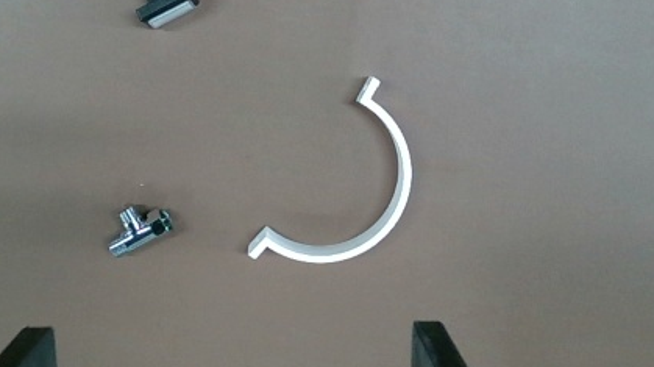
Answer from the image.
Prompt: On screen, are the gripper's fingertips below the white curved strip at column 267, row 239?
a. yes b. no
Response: a

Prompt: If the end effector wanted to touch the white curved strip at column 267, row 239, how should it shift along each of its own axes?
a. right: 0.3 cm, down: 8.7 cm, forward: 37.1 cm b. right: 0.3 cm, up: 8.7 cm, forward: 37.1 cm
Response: a

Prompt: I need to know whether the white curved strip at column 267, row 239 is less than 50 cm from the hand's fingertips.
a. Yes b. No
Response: a

